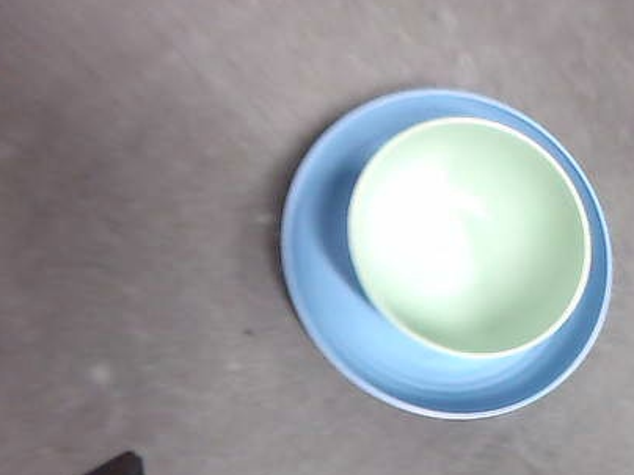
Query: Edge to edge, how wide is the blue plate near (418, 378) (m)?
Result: Approximately 0.202 m.
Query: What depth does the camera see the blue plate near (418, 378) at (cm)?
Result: 41.7 cm from the camera.
